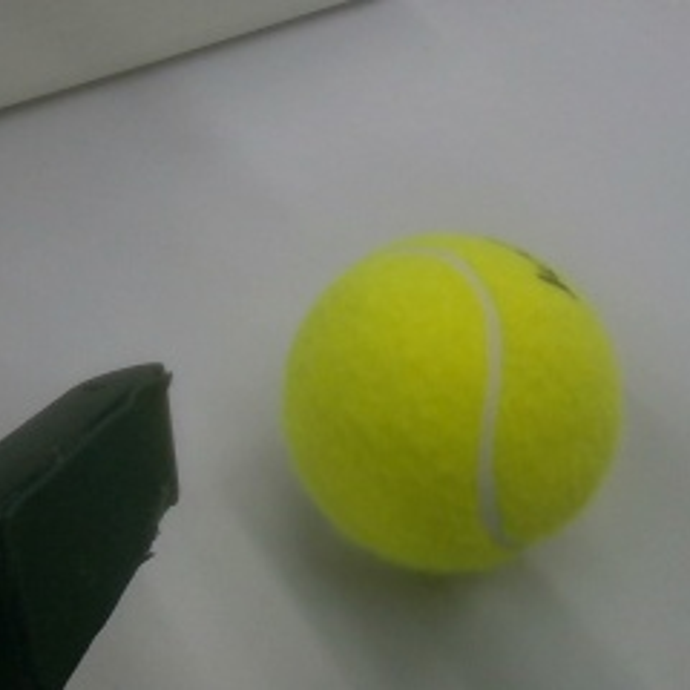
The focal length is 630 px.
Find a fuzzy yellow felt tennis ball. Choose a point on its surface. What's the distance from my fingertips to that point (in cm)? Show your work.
Where the fingertips would meet: pixel (451, 381), depth ≈ 11.2 cm
Fuzzy yellow felt tennis ball: pixel (455, 401), depth ≈ 10.0 cm
Ahead = object depth - fingertip depth = 10.0 - 11.2 = -1.2 cm
Right of the fingertips ≈ 0.0 cm
Down from the fingertips ≈ 0.3 cm
Distance = sqrt(ahead^2 + right^2 + down^2) = sqrt((-1.2)^2 + 0.0^2 + 0.3^2) = 1.2 cm
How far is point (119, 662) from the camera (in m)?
0.13
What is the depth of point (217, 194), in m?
0.21
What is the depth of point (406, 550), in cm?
11.4
